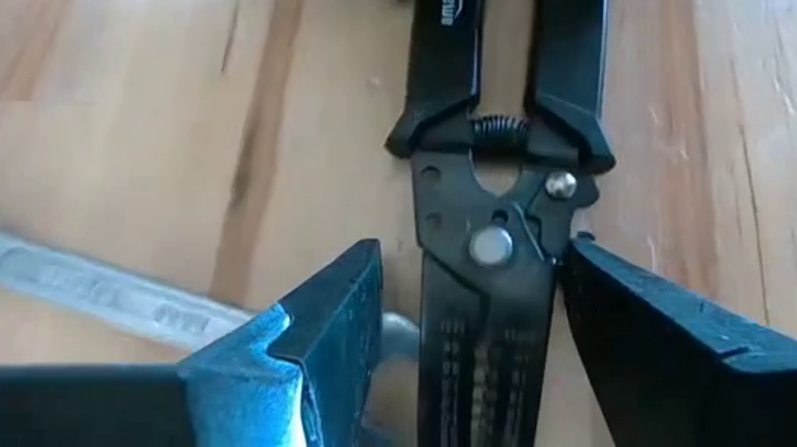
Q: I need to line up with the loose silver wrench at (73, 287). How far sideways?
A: Left 0.095 metres.
